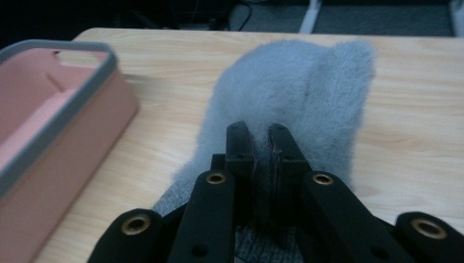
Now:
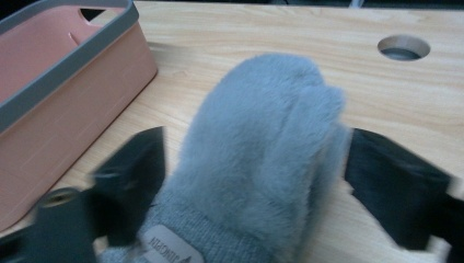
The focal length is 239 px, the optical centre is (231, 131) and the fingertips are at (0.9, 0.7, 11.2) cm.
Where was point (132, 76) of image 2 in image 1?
[117, 115]
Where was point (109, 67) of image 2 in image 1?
[97, 112]
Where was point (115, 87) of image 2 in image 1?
[102, 129]
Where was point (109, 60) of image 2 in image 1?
[96, 107]
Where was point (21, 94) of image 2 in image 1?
[22, 156]
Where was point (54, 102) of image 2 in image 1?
[50, 155]
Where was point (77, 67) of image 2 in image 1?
[68, 120]
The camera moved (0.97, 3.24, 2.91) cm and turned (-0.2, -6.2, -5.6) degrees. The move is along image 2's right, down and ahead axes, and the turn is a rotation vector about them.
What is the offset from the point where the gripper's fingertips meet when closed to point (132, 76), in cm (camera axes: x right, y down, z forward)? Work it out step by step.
Match in image 1: (117, 115)
Lens distortion: small
Without the rotation = (117, 115) rotated by (0.2, 6.2, 5.6) degrees = (149, 106)
Shift in y = 106 - 76 = 30 px
Pixels from centre = 106 - 131 = -25 px
Depth = (focal length * move down - pixels from centre * move ahead) / shift = (239 * 3.24 - (-25) * 2.91) / 30 = (774.36 - (-72.75)) / 30 = 847.11 / 30 = 28.2 cm
Right of the camera = (x - centre x) * depth / focal length = (132 - 231) * 28.2 / 239 = -11.7 cm
Down from the camera = (y - centre y) * depth / focal length = (76 - 131) * 28.2 / 239 = -6.5 cm
Offset = (right, down, depth) - fingertips = (-11.7, -6.5, 28.2) - (0.9, 0.7, 11.2) = (-12.6, -7.2, 17.0) cm
Is that point where the fingertips would close? no
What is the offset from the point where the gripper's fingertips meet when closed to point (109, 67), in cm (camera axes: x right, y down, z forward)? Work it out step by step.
Match in image 1: (97, 112)
Lens distortion: small
Without the rotation = (97, 112) rotated by (0.2, 6.2, 5.6) degrees = (131, 101)
Shift in y = 101 - 67 = 34 px
Pixels from centre = 101 - 131 = -30 px
Depth = (focal length * move down - pixels from centre * move ahead) / shift = (239 * 3.24 - (-30) * 2.91) / 34 = (774.36 - (-87.3)) / 34 = 861.66 / 34 = 25.3 cm
Right of the camera = (x - centre x) * depth / focal length = (109 - 231) * 25.3 / 239 = -12.9 cm
Down from the camera = (y - centre y) * depth / focal length = (67 - 131) * 25.3 / 239 = -6.8 cm
Offset = (right, down, depth) - fingertips = (-12.9, -6.8, 25.3) - (0.9, 0.7, 11.2) = (-13.8, -7.5, 14.1) cm
Is that point where the fingertips would close? no
